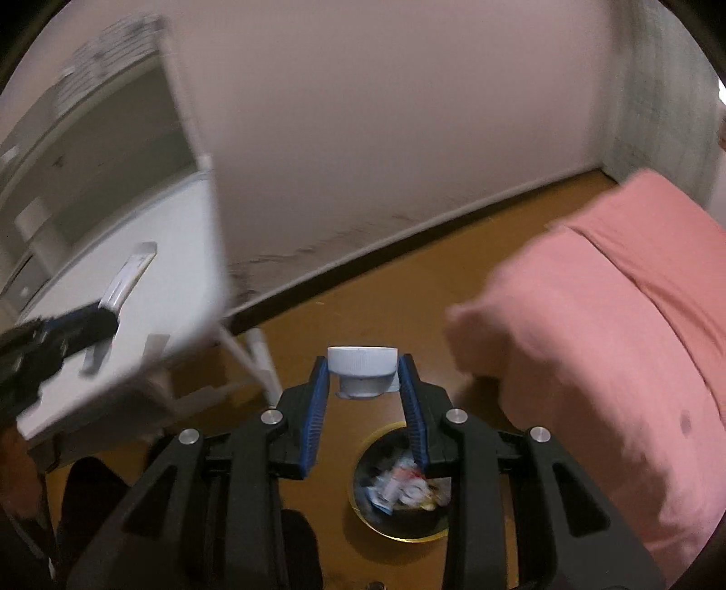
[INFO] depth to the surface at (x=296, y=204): 79.0 cm
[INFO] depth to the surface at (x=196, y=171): 45.4 cm
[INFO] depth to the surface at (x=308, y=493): 61.0 cm
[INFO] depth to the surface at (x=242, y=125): 55.2 cm
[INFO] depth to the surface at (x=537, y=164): 120.5 cm
